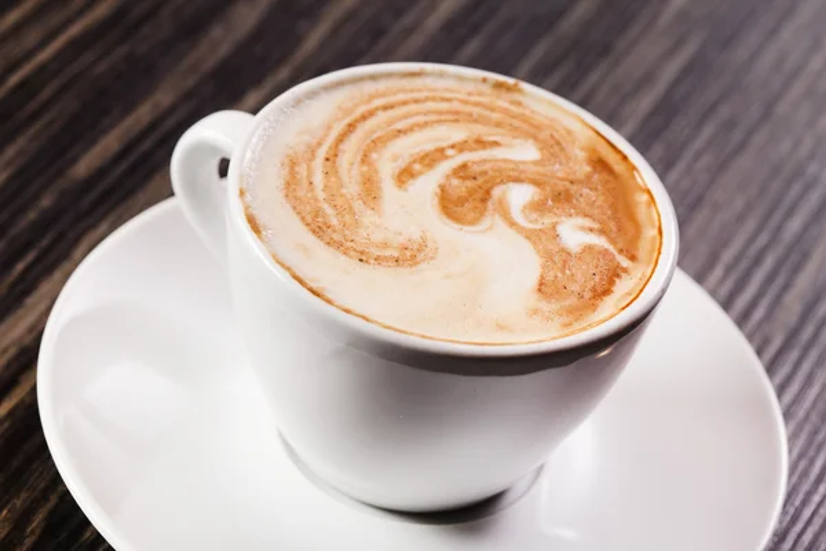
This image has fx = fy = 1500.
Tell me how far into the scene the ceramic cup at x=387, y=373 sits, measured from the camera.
roughly 28.2 centimeters

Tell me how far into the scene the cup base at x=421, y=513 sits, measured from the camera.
roughly 32.1 centimeters

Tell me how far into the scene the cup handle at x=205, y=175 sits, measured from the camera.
roughly 33.5 centimeters

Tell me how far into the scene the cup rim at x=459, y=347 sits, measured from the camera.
roughly 27.7 centimeters

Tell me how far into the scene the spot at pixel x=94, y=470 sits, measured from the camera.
roughly 30.4 centimeters

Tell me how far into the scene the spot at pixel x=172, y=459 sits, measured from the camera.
roughly 31.4 centimeters

